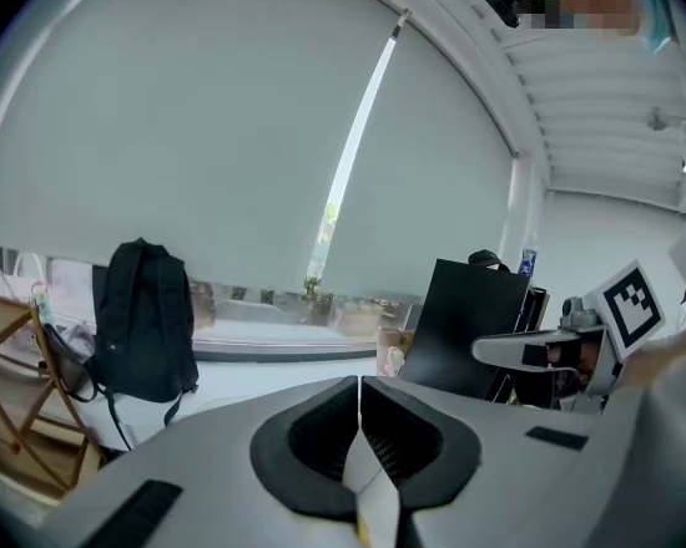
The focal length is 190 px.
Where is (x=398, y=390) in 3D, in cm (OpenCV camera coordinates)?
(2.7, 5.8, 8.1)

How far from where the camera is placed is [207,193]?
54.2 centimetres

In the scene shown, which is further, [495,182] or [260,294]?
[495,182]

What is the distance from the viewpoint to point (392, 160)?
2.613 ft

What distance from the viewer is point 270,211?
658 mm

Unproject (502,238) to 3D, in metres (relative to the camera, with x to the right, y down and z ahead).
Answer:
(1.643, -0.395, 1.563)

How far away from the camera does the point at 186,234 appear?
21.14 inches

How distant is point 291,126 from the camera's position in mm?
602

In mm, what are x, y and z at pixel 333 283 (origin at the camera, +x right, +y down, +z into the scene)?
(-40, 40, 798)

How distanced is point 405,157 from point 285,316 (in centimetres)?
113.7

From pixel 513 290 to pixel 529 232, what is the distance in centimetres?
171.3

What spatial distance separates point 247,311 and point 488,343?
3.688 feet

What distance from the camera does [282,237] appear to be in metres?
0.705

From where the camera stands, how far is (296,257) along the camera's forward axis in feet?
2.465

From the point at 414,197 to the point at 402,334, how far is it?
73.2 centimetres

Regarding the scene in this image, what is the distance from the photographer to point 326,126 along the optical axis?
0.657 meters

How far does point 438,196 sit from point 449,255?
1.339 ft

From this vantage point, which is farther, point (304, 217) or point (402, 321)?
point (402, 321)

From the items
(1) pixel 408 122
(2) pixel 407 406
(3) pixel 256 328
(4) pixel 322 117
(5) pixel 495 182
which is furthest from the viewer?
(5) pixel 495 182

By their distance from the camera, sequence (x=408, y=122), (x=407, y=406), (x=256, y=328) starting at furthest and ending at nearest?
(x=256, y=328) → (x=408, y=122) → (x=407, y=406)

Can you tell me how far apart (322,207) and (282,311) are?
704 millimetres

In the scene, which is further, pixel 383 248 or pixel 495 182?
pixel 495 182

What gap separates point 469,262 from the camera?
0.695m
